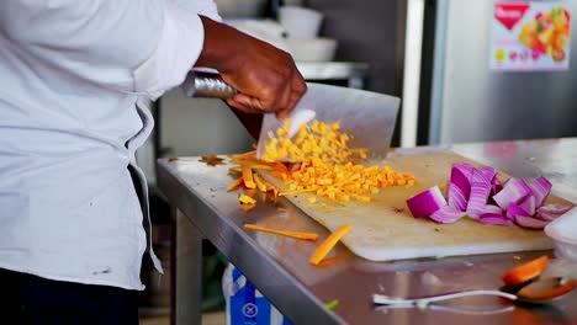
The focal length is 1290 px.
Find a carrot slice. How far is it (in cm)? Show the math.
Location: (282, 232)
Edge pixels: (244, 225), (317, 238)
Apparent span = √((317 - 244)² + (238 - 225)²) = 74 px
True span ≈ 8.5 cm
Distance = focal length × true span / apparent span = 1290 × 8.5 / 74 = 148.2 cm
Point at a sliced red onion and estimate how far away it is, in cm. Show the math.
Location: (478, 193)
Edge pixels: (475, 217), (481, 171)
Apparent span = √((481 - 475)² + (217 - 171)²) = 46 px
True span ≈ 5.5 cm
Distance = focal length × true span / apparent span = 1290 × 5.5 / 46 = 154.2 cm
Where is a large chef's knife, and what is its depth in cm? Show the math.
Location: (326, 107)
Edge pixels: (183, 88), (395, 122)
Apparent span = √((395 - 183)² + (122 - 88)²) = 215 px
True span ≈ 29.4 cm
Distance = focal length × true span / apparent span = 1290 × 29.4 / 215 = 176.4 cm
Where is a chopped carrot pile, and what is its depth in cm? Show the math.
Location: (316, 166)
Edge pixels: (232, 156), (417, 181)
Apparent span = √((417 - 232)² + (181 - 156)²) = 187 px
True span ≈ 24.7 cm
Distance = focal length × true span / apparent span = 1290 × 24.7 / 187 = 170.4 cm
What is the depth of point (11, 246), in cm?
150.8
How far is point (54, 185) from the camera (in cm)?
150.9
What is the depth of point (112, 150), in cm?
154.7
